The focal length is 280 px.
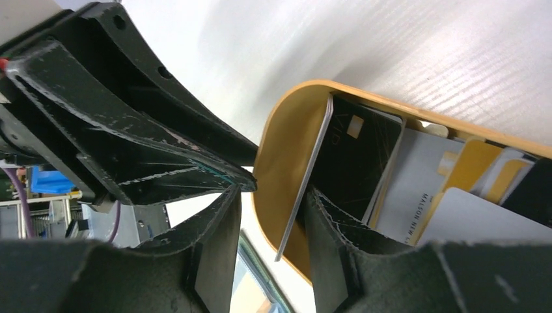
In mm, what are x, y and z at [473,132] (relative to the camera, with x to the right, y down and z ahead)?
(71, -9, 100)

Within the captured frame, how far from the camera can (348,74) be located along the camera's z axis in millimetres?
178

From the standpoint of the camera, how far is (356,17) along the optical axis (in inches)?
6.80

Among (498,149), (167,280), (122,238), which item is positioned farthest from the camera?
(122,238)

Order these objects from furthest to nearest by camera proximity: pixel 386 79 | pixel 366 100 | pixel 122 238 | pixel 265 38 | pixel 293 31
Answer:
pixel 122 238 → pixel 265 38 → pixel 293 31 → pixel 386 79 → pixel 366 100

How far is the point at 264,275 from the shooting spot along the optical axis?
23.6 cm

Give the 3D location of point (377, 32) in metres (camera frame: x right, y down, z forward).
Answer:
(0.060, -0.073, 0.163)

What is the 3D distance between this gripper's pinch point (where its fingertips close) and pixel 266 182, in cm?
3.6

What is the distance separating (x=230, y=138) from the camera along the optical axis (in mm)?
174

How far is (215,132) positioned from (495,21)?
0.489 feet

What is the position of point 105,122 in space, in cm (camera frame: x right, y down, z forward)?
(-7.6, -1.6, 12.6)

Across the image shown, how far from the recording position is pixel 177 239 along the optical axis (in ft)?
0.250

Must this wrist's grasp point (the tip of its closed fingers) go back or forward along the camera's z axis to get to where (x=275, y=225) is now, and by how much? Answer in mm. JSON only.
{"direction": "forward", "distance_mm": 30}

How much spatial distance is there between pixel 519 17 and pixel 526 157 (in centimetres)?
6.3

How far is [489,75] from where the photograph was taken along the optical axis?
126 millimetres

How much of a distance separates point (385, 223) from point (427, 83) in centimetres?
7.5

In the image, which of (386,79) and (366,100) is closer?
(366,100)

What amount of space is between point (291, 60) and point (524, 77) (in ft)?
0.455

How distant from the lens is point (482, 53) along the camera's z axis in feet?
0.417

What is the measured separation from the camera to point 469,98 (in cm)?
13.1

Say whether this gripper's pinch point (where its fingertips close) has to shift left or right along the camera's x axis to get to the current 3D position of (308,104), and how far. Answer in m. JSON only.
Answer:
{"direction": "right", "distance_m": 0.022}

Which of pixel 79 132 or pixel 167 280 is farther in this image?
pixel 79 132

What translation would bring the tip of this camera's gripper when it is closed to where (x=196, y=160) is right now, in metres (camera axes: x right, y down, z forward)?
(-0.040, -0.015, 0.002)

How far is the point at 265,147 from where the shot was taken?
17.4cm

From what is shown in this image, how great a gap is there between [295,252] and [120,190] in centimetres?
10.8

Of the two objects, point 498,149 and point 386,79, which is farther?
point 386,79

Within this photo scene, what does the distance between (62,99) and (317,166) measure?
0.414 ft
